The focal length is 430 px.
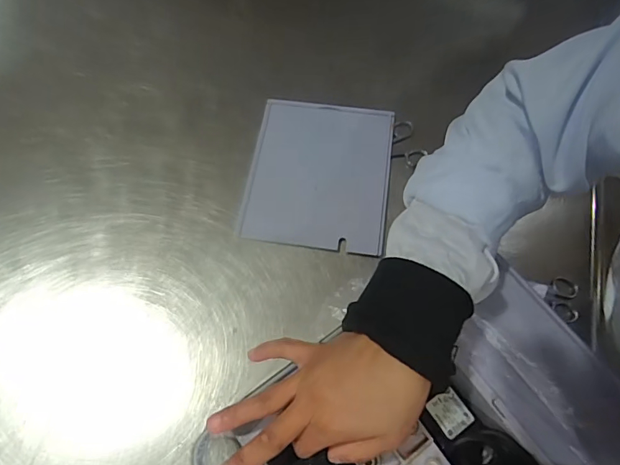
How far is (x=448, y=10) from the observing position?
860 millimetres

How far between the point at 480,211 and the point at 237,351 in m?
0.285

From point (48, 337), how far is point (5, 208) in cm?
16.6

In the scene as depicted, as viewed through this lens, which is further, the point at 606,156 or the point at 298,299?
the point at 298,299

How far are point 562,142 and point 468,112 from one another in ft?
0.256

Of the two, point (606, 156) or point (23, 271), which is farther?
point (23, 271)

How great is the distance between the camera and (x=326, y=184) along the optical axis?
1.709ft

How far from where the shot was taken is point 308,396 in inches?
10.76

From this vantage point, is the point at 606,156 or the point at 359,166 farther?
the point at 359,166

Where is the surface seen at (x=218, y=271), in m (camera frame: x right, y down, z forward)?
(-0.103, 0.044, 0.484)

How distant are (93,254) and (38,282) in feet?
0.202

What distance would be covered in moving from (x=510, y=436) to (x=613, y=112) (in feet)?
0.789

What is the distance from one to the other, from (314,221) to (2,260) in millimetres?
350

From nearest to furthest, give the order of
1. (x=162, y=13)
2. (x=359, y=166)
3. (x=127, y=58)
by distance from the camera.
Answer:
(x=359, y=166) → (x=127, y=58) → (x=162, y=13)

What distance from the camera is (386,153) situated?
0.535 metres

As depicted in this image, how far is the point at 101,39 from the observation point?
2.020 ft

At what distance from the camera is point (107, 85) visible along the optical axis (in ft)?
1.870

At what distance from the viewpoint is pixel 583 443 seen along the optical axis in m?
0.318

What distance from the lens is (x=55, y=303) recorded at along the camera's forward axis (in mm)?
462

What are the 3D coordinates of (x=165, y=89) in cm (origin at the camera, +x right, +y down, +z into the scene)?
(-19.5, -19.4, 57.6)

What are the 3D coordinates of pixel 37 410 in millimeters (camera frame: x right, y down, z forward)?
(-267, 174, 423)

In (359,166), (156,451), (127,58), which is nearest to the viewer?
(156,451)

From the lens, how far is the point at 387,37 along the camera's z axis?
2.853 feet
